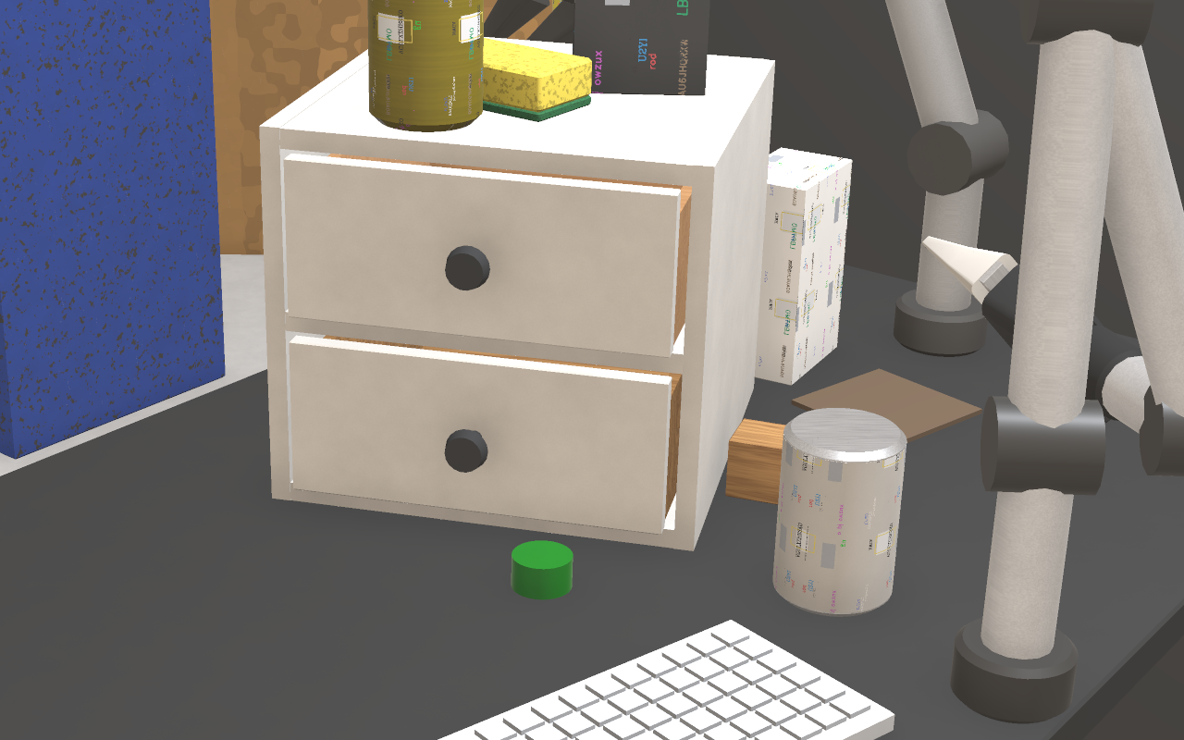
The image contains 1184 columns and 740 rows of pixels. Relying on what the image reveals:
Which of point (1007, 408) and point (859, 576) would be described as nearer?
point (1007, 408)

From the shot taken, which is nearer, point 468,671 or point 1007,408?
point 1007,408

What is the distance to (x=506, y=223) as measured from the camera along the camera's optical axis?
1.228 m

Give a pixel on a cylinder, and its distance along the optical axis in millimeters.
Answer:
(541,570), 1223 millimeters

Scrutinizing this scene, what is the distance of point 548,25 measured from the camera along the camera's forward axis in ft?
6.074

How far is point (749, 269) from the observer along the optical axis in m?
1.438

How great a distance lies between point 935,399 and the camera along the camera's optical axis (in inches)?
60.35

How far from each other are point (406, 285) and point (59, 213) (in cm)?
225.4

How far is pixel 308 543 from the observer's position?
129.1 centimetres

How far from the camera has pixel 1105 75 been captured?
3.327 ft

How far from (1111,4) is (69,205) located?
264.0 centimetres

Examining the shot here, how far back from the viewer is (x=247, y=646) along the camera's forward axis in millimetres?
1169

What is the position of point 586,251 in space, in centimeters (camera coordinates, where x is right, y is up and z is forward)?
(-0.3, 7.2, 122.4)

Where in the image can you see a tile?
[893, 402]

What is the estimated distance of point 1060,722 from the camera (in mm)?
1120

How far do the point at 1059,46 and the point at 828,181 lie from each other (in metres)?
0.527

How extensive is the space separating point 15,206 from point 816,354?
2045mm

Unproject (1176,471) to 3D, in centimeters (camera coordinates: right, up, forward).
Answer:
(32.7, -5.7, 112.5)
